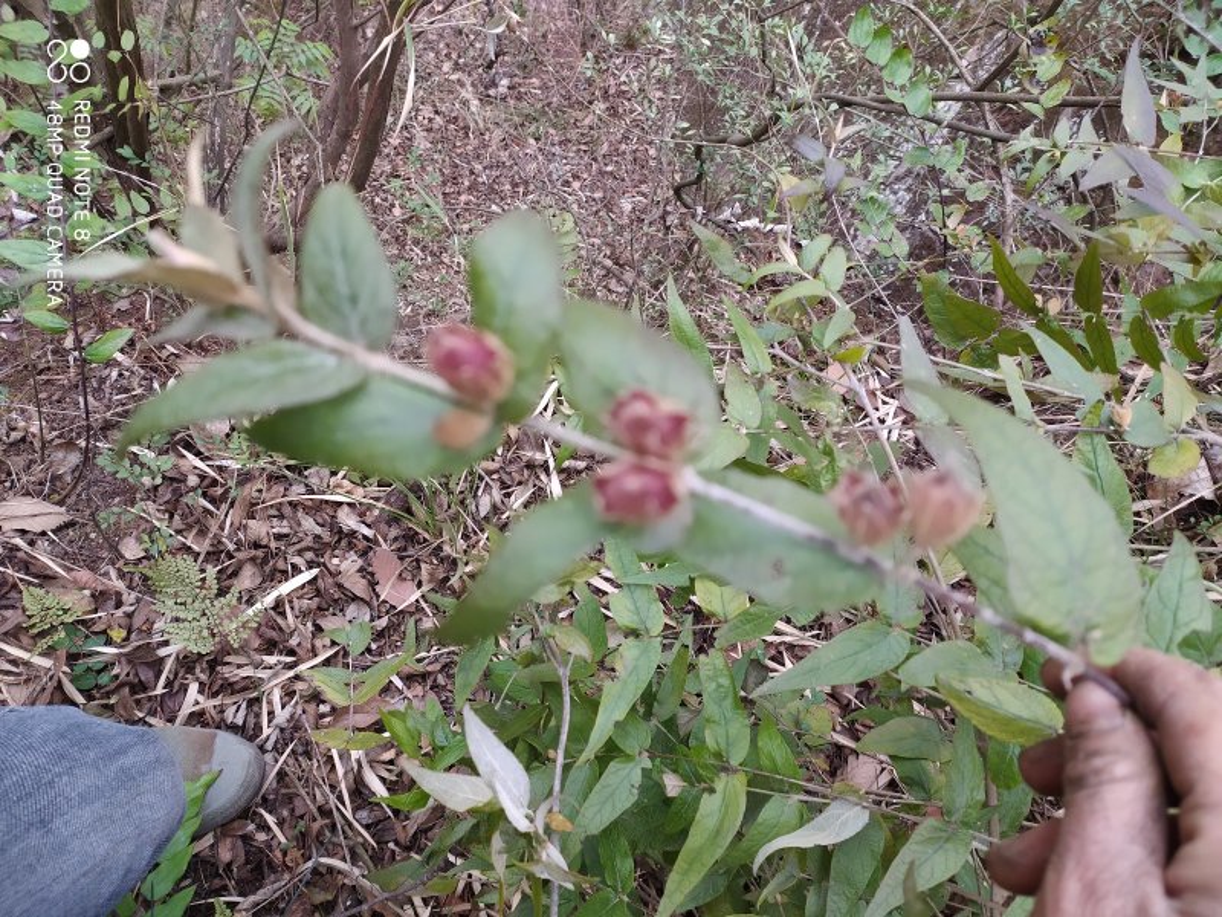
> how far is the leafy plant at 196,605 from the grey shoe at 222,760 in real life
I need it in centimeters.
approx. 14.1 centimeters
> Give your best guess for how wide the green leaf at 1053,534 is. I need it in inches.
approx. 1.1 inches
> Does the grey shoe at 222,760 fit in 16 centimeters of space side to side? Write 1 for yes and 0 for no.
1
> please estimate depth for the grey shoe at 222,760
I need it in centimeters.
approx. 81.6 centimeters
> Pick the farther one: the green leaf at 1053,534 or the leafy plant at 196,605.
the leafy plant
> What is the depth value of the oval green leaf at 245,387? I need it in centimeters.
approx. 21.6 centimeters
